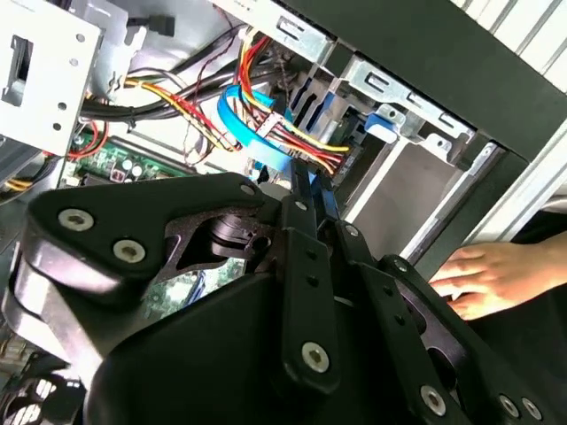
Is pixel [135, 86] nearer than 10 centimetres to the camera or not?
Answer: no
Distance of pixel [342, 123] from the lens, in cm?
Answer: Somewhere near 20.1 centimetres.
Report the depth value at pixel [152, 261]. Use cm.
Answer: It's 7.0 centimetres away.
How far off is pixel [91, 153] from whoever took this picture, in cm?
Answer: Maybe 28.6 centimetres.
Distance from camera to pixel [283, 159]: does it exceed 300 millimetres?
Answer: no
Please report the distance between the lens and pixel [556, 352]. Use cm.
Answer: Roughly 52.1 centimetres from the viewpoint.
